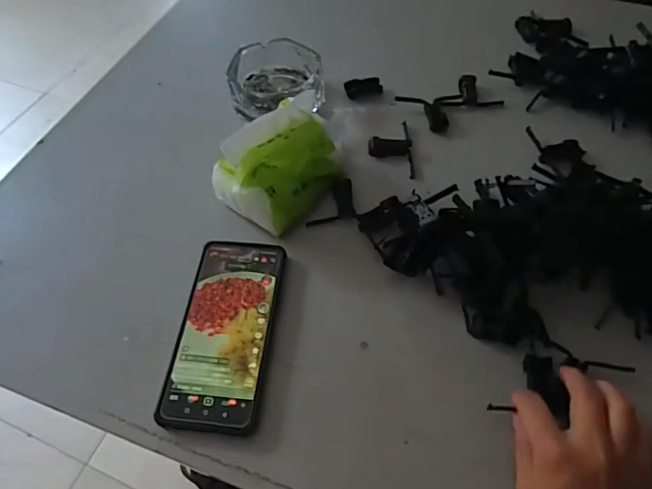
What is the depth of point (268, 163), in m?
0.425
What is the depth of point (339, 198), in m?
0.480
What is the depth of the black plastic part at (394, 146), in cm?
53.0
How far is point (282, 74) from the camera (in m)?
0.549
